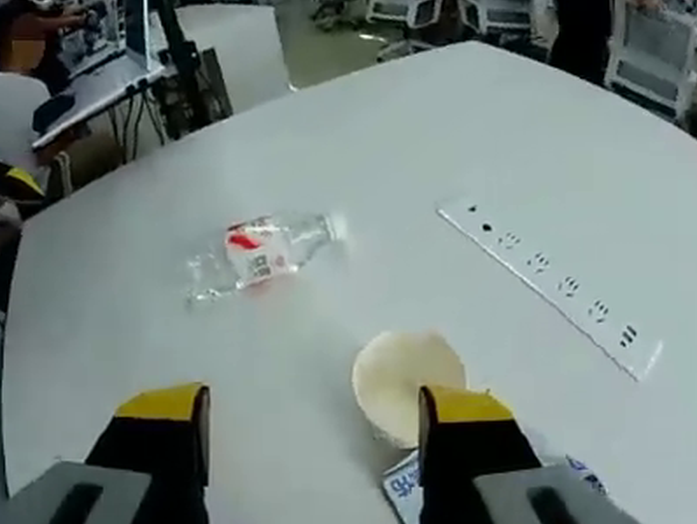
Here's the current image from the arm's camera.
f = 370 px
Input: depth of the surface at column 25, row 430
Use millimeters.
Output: about 249 millimeters
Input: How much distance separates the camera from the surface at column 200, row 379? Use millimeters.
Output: about 304 millimeters
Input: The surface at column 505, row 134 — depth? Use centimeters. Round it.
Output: about 52 centimeters
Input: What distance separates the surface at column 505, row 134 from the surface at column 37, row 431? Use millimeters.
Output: about 738 millimeters
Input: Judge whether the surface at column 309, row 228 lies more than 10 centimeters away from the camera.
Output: yes
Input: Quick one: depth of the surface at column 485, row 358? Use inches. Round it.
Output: about 12 inches
